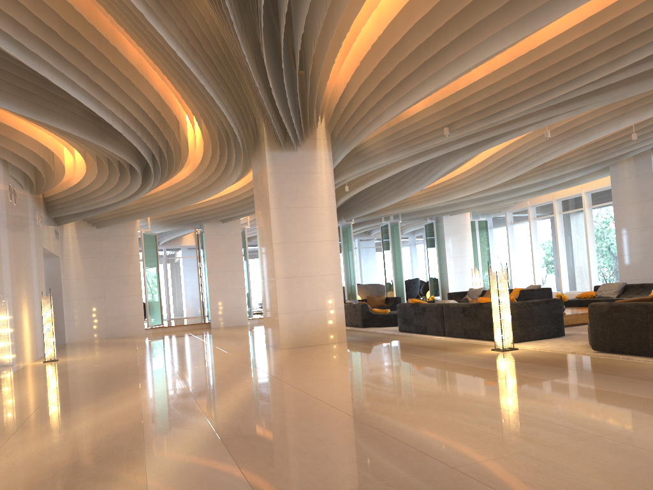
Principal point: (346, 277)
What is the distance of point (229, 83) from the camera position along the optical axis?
293 inches

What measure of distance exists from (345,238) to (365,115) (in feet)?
41.5

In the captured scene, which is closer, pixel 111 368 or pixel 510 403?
pixel 510 403

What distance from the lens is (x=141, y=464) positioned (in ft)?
11.4

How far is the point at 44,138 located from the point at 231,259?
9.54 meters

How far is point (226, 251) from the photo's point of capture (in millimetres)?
19208

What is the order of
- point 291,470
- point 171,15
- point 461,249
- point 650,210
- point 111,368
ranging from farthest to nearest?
point 461,249 > point 650,210 > point 111,368 > point 171,15 > point 291,470

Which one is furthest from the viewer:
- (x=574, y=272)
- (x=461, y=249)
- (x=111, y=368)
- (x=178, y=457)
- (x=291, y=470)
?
(x=461, y=249)

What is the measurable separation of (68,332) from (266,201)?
1085 cm

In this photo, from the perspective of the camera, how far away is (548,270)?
2068 centimetres

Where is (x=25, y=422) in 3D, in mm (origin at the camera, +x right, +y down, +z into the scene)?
(-2907, 1313, 5123)

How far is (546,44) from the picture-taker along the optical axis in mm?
7444

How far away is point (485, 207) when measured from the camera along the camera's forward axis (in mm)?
20572

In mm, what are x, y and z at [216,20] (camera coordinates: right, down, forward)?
(-1427, -2828, 6229)

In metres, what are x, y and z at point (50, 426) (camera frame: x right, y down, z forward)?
(-2.54, 1.28, 4.86)

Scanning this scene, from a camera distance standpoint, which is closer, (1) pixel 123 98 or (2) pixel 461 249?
(1) pixel 123 98

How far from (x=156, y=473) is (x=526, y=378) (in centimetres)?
346

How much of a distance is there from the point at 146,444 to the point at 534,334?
19.1 feet

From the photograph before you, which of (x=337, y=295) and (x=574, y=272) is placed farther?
(x=574, y=272)

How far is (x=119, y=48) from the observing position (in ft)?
21.4

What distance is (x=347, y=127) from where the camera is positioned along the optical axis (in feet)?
32.2

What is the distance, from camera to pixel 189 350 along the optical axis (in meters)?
11.2

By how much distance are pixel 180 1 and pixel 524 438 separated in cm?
495
